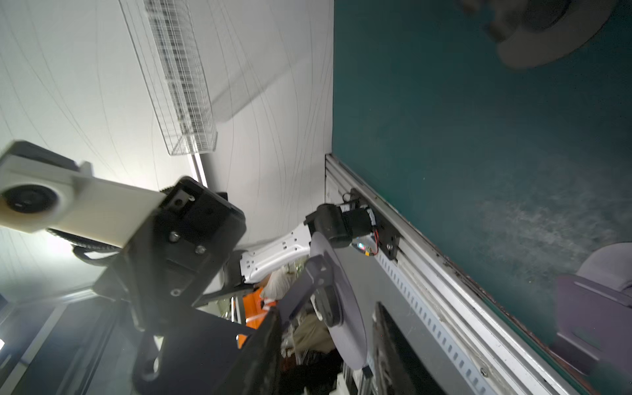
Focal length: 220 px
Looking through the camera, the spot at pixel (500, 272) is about 26.7 cm away.
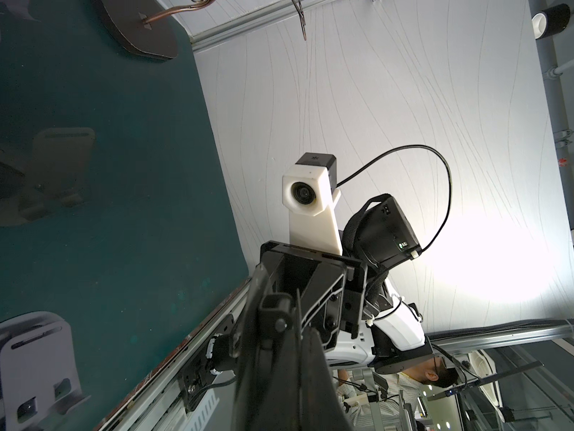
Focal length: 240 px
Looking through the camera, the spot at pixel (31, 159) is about 21.7 cm away.
